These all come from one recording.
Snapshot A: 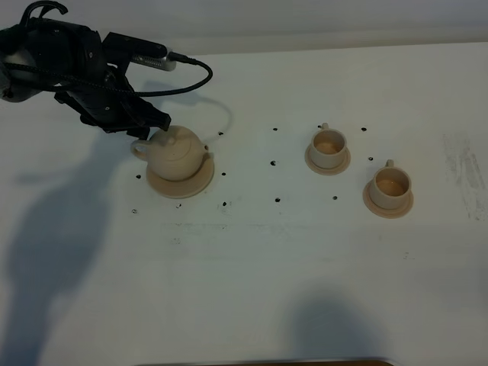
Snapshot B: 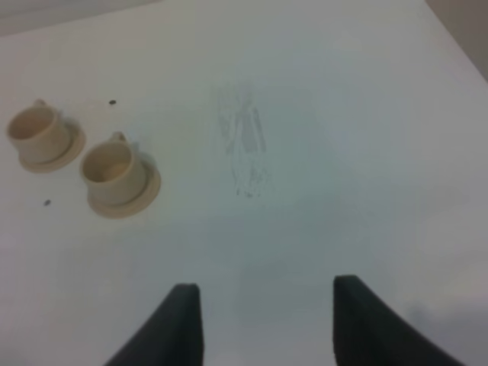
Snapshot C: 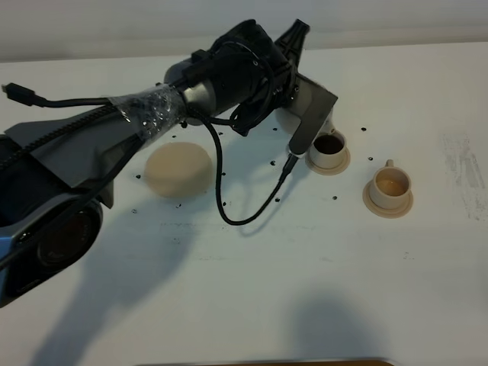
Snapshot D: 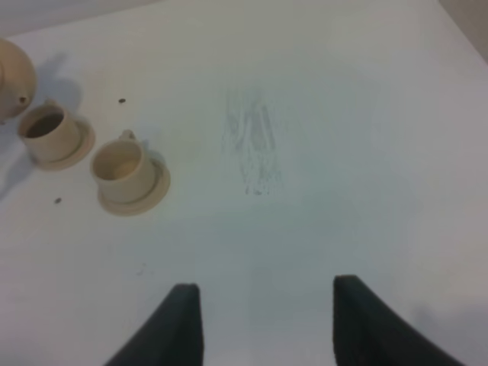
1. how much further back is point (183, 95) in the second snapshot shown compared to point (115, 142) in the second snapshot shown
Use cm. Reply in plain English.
11.1 centimetres, approximately.
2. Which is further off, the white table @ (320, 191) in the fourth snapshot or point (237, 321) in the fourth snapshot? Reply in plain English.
The white table @ (320, 191) in the fourth snapshot is more distant.
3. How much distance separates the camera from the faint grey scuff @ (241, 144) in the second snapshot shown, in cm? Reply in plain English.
I'd say 51.3 centimetres.
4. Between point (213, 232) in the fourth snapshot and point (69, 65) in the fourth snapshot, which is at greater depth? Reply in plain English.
It's point (69, 65) in the fourth snapshot.
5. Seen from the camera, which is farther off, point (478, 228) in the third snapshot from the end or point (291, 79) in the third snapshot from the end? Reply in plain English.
Point (291, 79) in the third snapshot from the end lies farther out.
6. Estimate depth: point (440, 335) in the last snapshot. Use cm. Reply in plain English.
35.4 centimetres from the camera.
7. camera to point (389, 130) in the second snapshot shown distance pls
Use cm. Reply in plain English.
It's 49.5 centimetres away.
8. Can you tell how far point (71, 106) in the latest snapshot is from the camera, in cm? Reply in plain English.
Maybe 60.0 centimetres.
